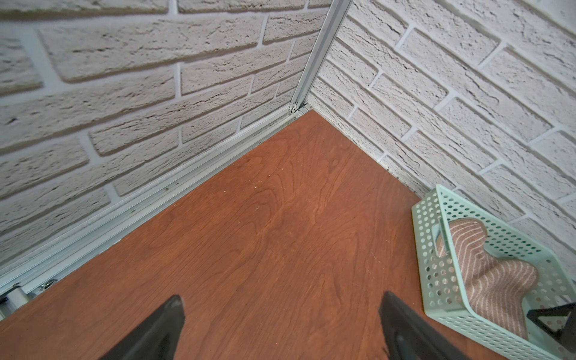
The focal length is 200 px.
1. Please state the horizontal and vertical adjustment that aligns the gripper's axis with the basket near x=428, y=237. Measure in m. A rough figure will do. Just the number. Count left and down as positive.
[-0.29, 0.19]
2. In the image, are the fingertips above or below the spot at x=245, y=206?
below
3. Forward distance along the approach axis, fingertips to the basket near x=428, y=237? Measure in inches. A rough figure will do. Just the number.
10
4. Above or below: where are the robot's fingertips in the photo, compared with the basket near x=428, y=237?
below
